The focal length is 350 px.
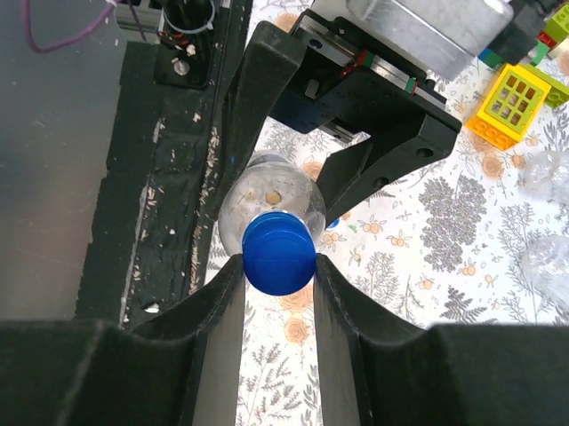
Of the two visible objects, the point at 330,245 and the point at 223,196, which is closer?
the point at 223,196

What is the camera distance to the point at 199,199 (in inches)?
17.13

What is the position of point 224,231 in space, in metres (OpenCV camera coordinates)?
(-0.033, 0.008, 0.194)

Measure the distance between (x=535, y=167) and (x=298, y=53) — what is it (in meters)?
0.451

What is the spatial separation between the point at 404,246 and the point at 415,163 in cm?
27.8

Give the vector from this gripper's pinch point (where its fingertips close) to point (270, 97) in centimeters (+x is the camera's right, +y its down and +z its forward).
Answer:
(-0.5, -7.4, 1.2)

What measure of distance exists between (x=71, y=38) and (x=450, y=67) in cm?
51.3

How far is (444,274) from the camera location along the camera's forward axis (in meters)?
0.431

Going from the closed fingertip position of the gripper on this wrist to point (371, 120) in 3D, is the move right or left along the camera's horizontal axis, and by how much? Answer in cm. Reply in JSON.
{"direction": "right", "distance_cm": 4.7}

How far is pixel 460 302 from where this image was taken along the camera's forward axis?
427mm

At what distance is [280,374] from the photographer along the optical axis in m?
0.400

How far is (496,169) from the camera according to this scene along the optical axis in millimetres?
459

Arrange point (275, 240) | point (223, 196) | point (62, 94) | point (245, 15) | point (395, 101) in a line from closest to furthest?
point (275, 240)
point (395, 101)
point (223, 196)
point (62, 94)
point (245, 15)

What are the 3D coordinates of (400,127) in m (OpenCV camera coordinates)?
(0.058, -0.045, 0.175)

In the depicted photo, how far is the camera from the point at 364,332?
0.230 ft

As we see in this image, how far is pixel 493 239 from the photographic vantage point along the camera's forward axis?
443 millimetres

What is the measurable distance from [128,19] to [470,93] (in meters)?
0.473

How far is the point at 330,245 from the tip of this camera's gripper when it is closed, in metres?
0.285

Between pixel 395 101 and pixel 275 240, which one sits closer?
pixel 275 240

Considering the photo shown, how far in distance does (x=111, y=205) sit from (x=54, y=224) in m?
0.070

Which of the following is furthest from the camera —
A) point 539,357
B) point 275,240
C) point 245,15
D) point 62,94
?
point 245,15

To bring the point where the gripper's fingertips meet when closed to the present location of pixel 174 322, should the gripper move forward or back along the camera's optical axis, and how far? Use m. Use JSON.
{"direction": "back", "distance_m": 0.073}

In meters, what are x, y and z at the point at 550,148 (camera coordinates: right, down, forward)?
(0.361, -0.093, 0.469)

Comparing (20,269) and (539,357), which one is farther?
(20,269)

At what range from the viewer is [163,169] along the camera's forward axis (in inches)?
17.06

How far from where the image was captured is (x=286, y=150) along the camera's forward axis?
44.4 centimetres

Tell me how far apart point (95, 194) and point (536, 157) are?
56.3cm
